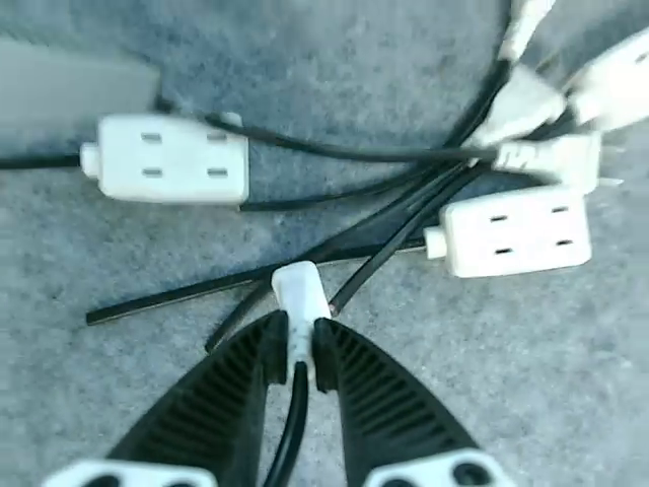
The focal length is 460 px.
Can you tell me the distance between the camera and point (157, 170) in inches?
6.36

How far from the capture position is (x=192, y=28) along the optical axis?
18.2 cm

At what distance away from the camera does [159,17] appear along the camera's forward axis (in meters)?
0.18

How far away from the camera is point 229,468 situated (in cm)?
7.9

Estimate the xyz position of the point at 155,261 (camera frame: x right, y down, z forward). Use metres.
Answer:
(-0.070, 0.007, 0.179)

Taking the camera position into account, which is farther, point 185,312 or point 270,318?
point 185,312

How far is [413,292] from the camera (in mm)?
186

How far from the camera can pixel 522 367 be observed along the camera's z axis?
0.619ft

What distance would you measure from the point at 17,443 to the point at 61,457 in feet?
0.06

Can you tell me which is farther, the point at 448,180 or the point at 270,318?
the point at 448,180

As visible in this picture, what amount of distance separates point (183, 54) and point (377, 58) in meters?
0.08

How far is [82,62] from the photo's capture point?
0.18 metres

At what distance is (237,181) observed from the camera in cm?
16.4

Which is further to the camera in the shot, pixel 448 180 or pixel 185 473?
pixel 448 180

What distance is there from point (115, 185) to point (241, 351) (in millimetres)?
88

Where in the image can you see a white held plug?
(301, 289)

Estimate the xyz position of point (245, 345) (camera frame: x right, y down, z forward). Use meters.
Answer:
(-0.022, 0.025, 0.113)

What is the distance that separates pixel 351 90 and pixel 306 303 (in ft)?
0.31
